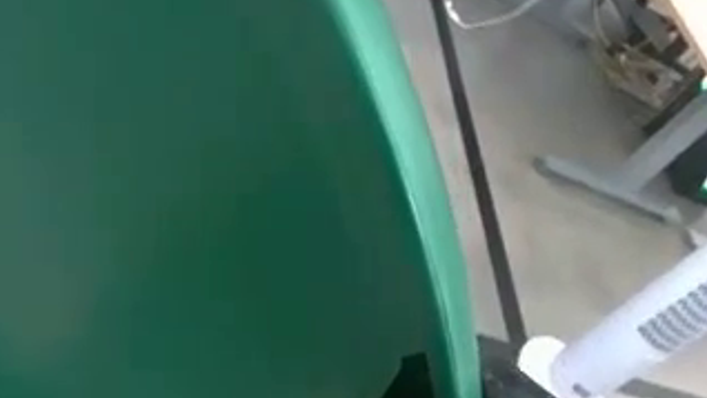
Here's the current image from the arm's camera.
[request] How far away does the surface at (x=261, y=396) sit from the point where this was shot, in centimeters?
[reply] 14
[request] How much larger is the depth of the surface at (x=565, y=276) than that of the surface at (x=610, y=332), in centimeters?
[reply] 56
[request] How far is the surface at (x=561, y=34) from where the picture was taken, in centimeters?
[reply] 363
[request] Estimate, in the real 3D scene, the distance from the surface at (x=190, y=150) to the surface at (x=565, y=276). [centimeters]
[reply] 226
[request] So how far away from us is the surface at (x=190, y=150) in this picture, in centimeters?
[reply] 13
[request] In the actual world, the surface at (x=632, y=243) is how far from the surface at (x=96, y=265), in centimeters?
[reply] 272
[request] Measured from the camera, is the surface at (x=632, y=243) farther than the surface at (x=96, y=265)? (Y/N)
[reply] Y
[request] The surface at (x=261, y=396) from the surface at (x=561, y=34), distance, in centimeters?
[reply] 375
